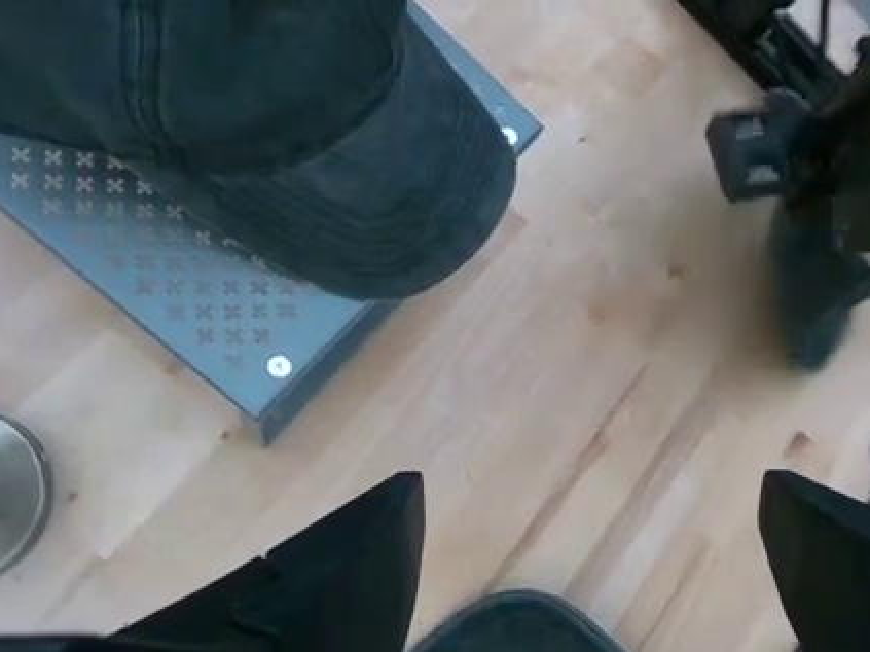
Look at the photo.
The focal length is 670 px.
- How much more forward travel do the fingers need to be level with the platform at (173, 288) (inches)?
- 7.3 in
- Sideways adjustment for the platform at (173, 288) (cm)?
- left: 16.4 cm
